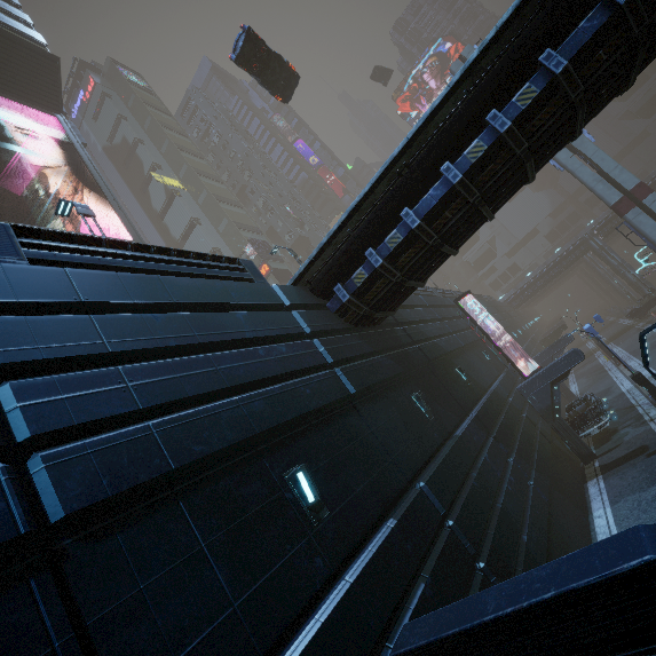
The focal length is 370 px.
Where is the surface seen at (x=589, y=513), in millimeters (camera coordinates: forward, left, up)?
(14103, -10467, -7447)

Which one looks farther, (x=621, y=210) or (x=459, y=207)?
(x=621, y=210)

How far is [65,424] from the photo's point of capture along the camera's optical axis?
13.5 ft

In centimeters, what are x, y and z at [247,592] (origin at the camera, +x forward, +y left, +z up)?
(425, 95, -314)

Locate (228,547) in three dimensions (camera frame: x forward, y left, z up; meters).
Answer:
(4.47, 1.23, -2.73)

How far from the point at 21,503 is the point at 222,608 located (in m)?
2.31

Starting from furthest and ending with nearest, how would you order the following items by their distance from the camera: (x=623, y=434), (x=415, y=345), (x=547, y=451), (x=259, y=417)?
(x=623, y=434), (x=547, y=451), (x=415, y=345), (x=259, y=417)

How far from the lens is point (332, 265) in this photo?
33.7ft

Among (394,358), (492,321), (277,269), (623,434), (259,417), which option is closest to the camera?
(259,417)

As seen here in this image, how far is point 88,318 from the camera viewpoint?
17.3 feet

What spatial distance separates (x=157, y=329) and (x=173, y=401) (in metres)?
1.37

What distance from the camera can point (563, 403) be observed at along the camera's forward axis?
91.9ft

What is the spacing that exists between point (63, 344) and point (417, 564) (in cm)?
631

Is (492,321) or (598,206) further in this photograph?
(598,206)

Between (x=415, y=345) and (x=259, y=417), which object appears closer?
(x=259, y=417)

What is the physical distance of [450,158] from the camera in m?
8.84

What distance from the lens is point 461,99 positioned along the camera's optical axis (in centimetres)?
870

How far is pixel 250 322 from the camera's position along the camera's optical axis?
7.74 m

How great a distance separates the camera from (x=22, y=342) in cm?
443

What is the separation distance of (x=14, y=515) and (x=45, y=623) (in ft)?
3.11

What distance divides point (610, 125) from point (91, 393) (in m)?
105

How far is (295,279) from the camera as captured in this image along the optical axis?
10.7 meters

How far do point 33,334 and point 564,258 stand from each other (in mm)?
57967
